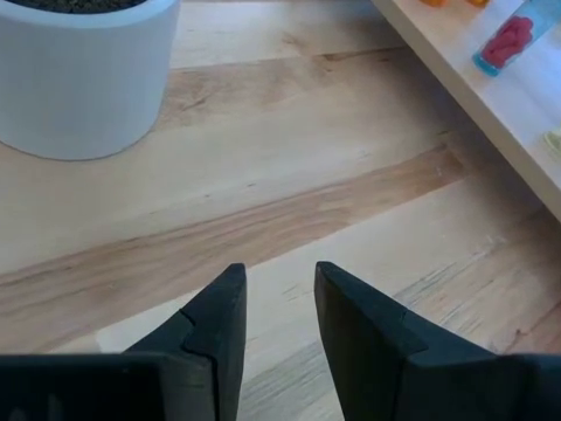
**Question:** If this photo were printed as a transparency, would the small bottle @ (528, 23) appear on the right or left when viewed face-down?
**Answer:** Left.

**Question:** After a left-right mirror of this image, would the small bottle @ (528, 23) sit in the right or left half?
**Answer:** Left.

